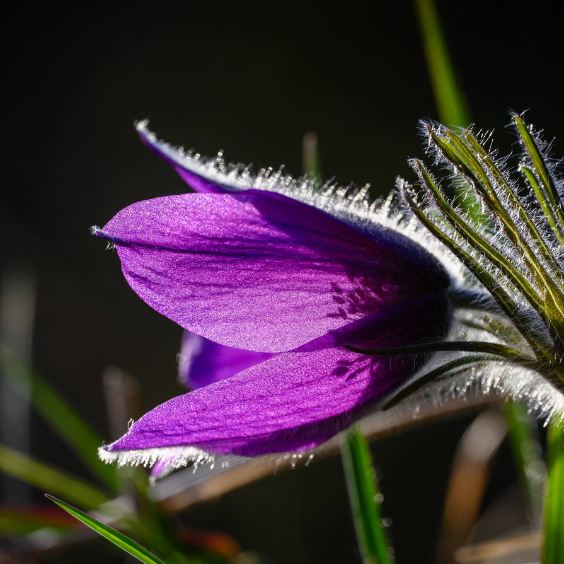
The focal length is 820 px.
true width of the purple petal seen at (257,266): 1.6 centimetres
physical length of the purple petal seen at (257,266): 3.5 centimetres
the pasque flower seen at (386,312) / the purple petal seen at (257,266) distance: 1.4 centimetres
